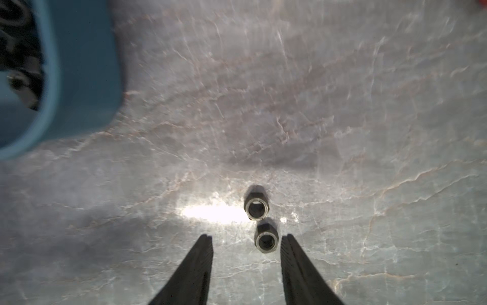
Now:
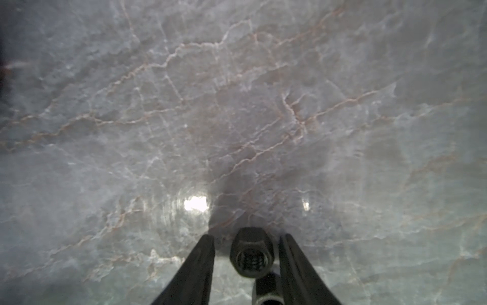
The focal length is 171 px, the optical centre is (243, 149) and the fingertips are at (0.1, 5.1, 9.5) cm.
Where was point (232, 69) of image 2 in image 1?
[251, 103]
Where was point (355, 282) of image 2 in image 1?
[316, 231]
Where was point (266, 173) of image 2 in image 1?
[266, 160]
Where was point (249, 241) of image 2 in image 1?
[255, 197]
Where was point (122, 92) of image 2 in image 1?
[190, 111]
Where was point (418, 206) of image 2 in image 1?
[349, 183]
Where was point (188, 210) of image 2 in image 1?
[219, 181]
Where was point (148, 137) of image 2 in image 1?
[201, 136]
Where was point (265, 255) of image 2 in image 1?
[264, 205]
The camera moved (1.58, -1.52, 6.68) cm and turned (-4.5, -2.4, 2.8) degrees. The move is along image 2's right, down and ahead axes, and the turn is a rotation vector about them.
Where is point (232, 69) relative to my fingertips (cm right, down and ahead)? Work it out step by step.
Same point in image 1: (251, 103)
Lens distortion: small
Without the rotation = (251, 103) rotated by (4.5, 2.4, -2.8) degrees = (256, 88)
Disparity in x = 256 - 232 = 24 px
Pixels from centre = 256 - 243 = 13 px
Depth = (focal length × move right - pixels from centre × move ahead) / disparity = (171 × 1.58 - 13 × 6.68) / 24 = (270.18 - 86.84) / 24 = 183.34 / 24 = 7.6 cm
Right of the camera ≈ -0.5 cm
Down from the camera ≈ -3.3 cm
Offset = (right, down, depth) - fingertips = (-0.5, -3.3, 7.6) - (0.1, 5.1, 9.5) = (-0.6, -8.4, -1.9) cm
Between the fingers? no
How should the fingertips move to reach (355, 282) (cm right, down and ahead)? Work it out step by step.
Same point in image 1: (316, 231)
Lens distortion: small
Without the rotation = (316, 231) rotated by (4.5, 2.4, -2.8) degrees = (326, 213)
Disparity in y = 213 - 282 = -69 px
Pixels from centre = 213 - 149 = 64 px
Depth = (focal length × move down - pixels from centre × move ahead) / disparity = (171 × (-1.52) - 64 × 6.68) / (-69) = (-259.92 - 427.52) / (-69) = -687.44 / (-69) = 10.0 cm
Right of the camera ≈ 6.5 cm
Down from the camera ≈ 7.3 cm
Offset = (right, down, depth) - fingertips = (6.5, 7.3, 10.0) - (0.1, 5.1, 9.5) = (6.4, 2.2, 0.5) cm
Between the fingers? no
